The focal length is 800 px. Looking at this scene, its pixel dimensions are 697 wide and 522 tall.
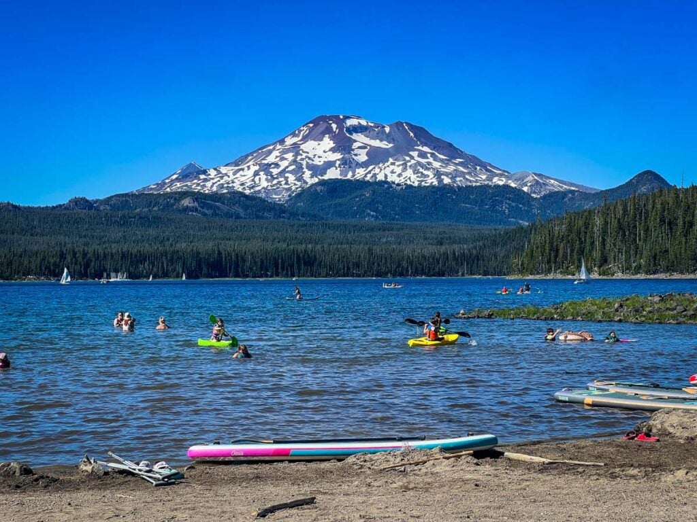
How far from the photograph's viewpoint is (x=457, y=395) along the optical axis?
2422 centimetres

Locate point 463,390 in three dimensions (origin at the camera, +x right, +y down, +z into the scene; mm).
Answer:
(3645, 4097, 25203)

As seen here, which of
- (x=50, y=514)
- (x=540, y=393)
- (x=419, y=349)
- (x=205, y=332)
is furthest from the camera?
(x=205, y=332)

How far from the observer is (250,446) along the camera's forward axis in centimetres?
1625

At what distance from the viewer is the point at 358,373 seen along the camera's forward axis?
29562mm

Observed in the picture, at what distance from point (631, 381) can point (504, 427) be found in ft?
30.1

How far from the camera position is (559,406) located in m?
22.1

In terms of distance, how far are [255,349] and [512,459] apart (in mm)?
25411

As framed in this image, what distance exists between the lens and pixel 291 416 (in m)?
21.1

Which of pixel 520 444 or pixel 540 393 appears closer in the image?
pixel 520 444

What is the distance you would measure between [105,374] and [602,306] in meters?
38.8

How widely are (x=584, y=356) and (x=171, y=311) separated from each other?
5015cm

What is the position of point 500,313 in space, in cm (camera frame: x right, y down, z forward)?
(1164, 404, 6103)

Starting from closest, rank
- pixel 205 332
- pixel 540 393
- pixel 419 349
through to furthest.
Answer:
pixel 540 393 < pixel 419 349 < pixel 205 332

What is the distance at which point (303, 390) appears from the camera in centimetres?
2552

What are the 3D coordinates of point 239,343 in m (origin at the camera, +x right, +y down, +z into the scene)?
(-5.77, 4.40, 42.41)

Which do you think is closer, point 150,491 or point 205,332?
point 150,491

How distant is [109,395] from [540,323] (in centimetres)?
3613

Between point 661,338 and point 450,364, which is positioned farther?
point 661,338

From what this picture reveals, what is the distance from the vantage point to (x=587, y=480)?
44.4 ft

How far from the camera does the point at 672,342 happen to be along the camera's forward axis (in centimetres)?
3944

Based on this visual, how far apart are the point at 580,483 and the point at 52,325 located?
5031cm

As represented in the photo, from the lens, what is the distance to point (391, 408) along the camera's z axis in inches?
863
